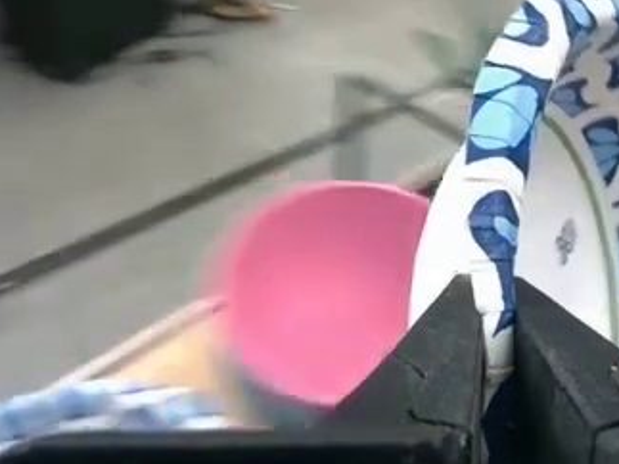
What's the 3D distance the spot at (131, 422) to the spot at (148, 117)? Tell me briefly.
roughly 205.3 cm
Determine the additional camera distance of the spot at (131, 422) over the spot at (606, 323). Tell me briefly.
Something like 14.7 cm.
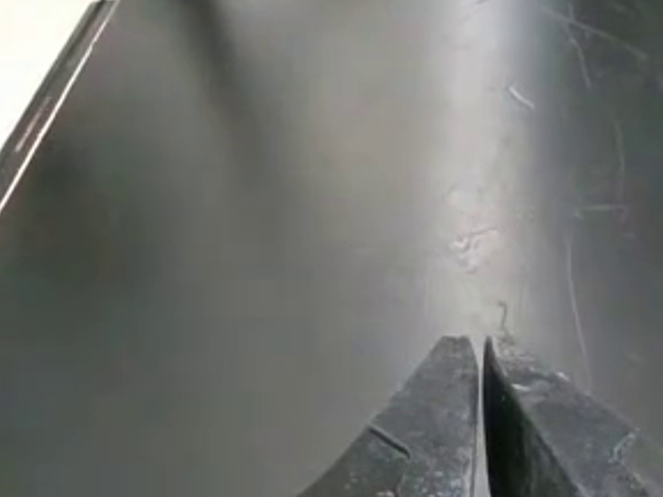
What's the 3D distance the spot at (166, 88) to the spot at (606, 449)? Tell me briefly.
roughly 41.6 cm
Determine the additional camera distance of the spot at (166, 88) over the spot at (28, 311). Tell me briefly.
Something like 9.5 cm.
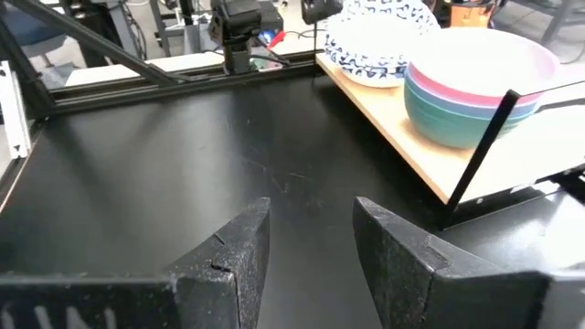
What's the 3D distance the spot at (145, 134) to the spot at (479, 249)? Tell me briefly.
roughly 48.7 cm
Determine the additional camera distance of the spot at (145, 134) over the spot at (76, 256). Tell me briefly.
Something like 15.4 cm.
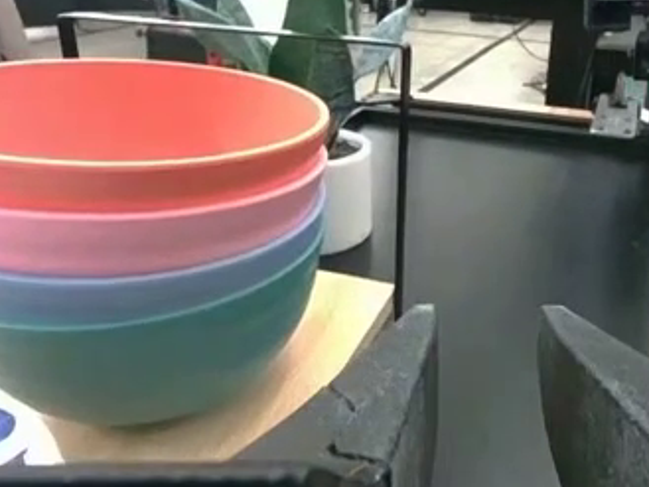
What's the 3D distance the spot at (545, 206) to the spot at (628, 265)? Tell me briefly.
roughly 11.7 cm
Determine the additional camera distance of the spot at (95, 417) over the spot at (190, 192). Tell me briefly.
Something like 3.5 cm.
